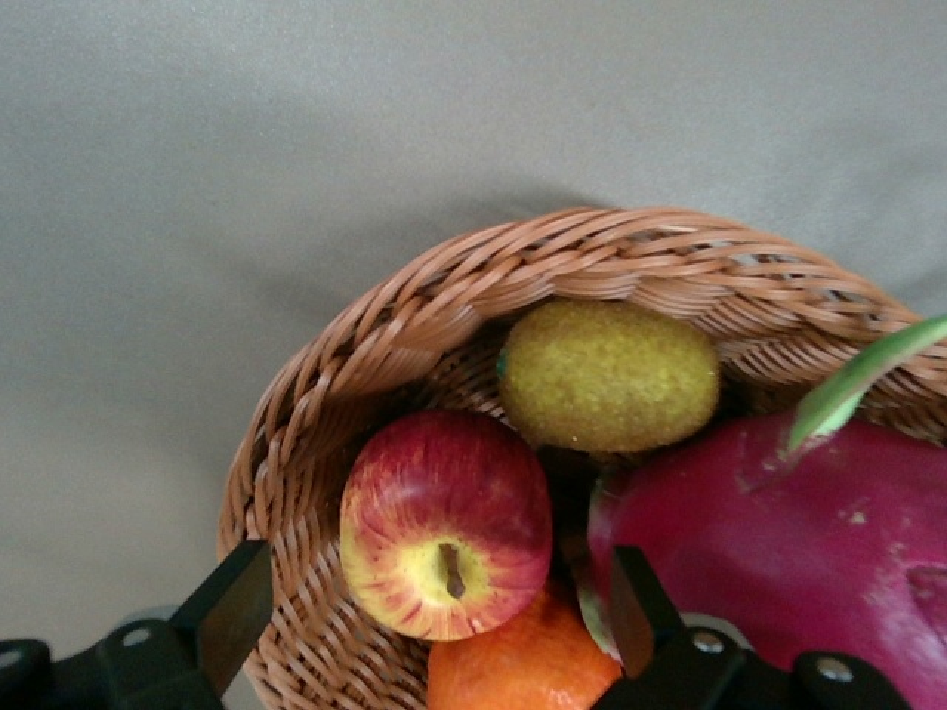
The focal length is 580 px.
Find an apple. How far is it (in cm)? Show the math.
Location: (446, 525)
Edges: (446, 410), (446, 639)
Size in the image = 639 - 410 = 229 px
True size ≈ 7.0 cm
Distance = focal length · true size / size in the image = 580 · 7.0 / 229 = 17.7 cm
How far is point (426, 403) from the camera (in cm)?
21.4
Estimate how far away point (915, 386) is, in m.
0.16
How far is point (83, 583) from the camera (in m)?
0.26
